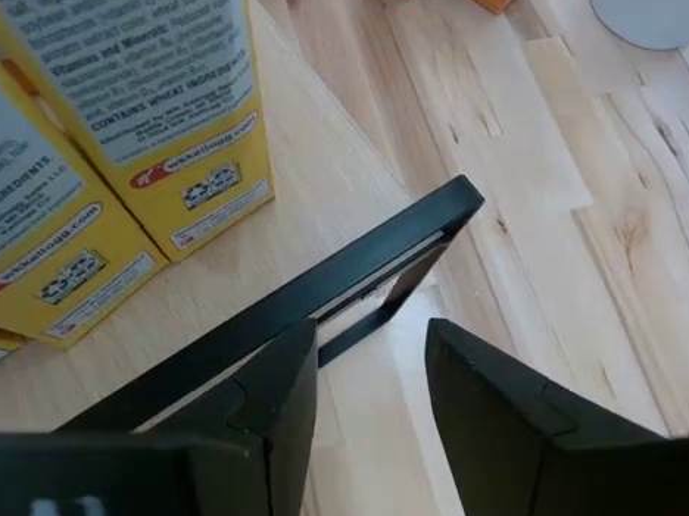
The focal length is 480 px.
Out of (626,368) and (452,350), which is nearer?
(452,350)

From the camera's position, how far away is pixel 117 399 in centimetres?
11.5

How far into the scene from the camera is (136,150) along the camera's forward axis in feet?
0.322

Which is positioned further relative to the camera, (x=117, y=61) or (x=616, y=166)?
(x=616, y=166)

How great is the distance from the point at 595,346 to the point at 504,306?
0.065m

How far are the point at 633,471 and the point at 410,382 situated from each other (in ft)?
0.875

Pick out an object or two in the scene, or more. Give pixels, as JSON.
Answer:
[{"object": "black rail", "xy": [396, 263]}]

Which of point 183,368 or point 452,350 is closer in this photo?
point 452,350

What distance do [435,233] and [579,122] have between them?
0.993ft

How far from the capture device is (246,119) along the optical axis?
0.113 m

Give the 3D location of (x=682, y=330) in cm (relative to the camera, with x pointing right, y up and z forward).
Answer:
(23.1, -4.9, 33.2)

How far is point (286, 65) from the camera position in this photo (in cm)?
18.9

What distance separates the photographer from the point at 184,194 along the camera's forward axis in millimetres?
124

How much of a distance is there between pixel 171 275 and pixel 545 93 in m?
0.343

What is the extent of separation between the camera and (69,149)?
3.47 inches

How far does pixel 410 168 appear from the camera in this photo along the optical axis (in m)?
0.353

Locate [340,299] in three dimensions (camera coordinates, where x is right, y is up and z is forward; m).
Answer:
(-0.001, -0.011, 0.134)

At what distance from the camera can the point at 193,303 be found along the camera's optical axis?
6.21 inches
